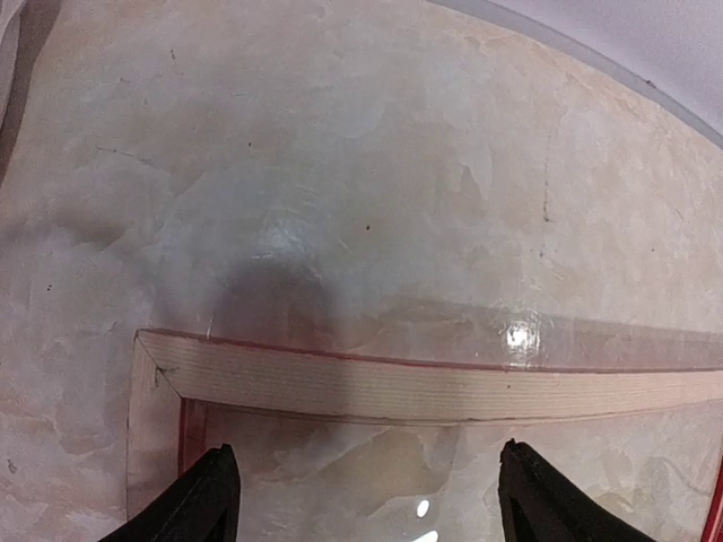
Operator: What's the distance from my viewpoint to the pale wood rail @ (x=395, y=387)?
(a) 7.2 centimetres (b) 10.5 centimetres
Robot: b
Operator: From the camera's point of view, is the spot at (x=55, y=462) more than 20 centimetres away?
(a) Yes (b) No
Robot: b
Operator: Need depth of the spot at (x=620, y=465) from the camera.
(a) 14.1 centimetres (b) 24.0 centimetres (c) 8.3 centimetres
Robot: a
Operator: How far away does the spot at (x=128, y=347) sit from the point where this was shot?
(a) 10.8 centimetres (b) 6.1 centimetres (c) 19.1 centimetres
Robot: a
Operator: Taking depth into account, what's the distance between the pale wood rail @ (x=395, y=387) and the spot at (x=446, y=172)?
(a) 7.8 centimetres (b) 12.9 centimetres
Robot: a
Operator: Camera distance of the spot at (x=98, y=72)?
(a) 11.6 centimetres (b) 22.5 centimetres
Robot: a
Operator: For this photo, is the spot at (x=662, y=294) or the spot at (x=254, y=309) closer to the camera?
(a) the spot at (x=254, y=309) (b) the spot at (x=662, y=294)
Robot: a
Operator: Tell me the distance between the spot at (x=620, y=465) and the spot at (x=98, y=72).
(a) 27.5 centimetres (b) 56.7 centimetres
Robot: a
